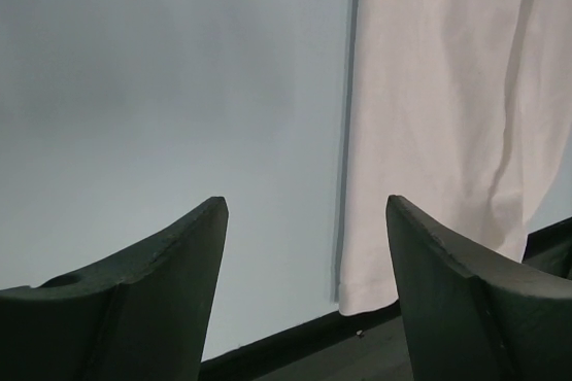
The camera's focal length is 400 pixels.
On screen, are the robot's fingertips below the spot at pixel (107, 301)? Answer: No.
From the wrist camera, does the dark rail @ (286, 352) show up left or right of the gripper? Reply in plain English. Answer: The side of the gripper that the dark rail @ (286, 352) is on is the left.
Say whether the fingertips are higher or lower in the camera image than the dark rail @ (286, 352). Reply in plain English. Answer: In the camera image, the fingertips appear higher than the dark rail @ (286, 352).
